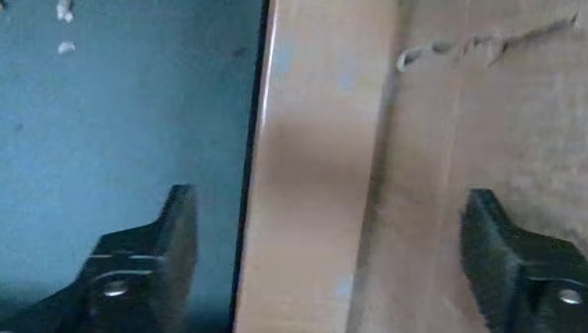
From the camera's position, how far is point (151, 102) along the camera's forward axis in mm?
284

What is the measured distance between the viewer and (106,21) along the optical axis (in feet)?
0.906

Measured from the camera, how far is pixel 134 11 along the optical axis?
277mm

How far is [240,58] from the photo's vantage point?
0.287 m

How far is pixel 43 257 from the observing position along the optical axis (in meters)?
0.288

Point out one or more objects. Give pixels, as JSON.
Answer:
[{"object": "box", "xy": [315, 169]}]

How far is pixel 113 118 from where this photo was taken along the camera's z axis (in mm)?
283

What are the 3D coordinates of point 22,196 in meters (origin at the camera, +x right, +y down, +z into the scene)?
(-0.128, 0.014, 0.283)

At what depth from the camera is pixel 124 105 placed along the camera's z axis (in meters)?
0.283

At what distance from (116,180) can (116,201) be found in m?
0.010

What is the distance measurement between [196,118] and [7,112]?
0.283 ft

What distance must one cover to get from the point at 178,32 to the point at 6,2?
0.077 m

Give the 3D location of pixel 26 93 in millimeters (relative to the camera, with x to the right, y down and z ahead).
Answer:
(-123, -33, 277)

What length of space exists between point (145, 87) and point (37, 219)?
0.081 meters

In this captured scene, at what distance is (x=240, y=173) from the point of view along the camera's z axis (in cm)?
29.5
